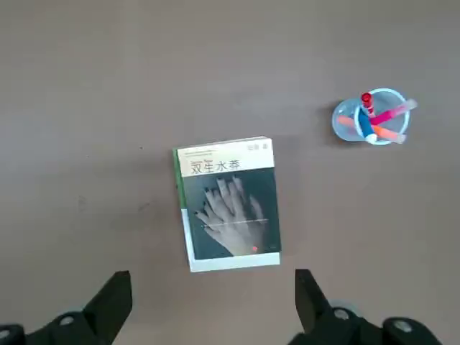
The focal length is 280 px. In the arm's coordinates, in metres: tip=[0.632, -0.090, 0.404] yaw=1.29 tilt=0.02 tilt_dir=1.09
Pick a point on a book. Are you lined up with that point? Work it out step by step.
Book: pixel (224, 177)
Where the gripper would land: (222, 181)
Error right in the picture ~ 0.004 m
Error up in the picture ~ 0.006 m
Picture right, in the arm's axes = (cos(yaw), sin(yaw)) = (cos(1.29), sin(1.29)) = (0.277, 0.961)
Picture up, in the arm's axes = (-sin(yaw), cos(yaw)) = (-0.961, 0.277)
Move = error right * picture right + error up * picture up = 0.004 * (0.277, 0.961) + 0.006 * (-0.961, 0.277) = (-0.005, 0.006) m
Target = tip + move = (0.632, -0.090) + (-0.005, 0.006) = (0.627, -0.084) m
Length of the move = sqrt((-0.005)**2 + 0.006**2) = 0.008 m
Lined up (within 0.02 m)? 0.008 < 0.02, so yes
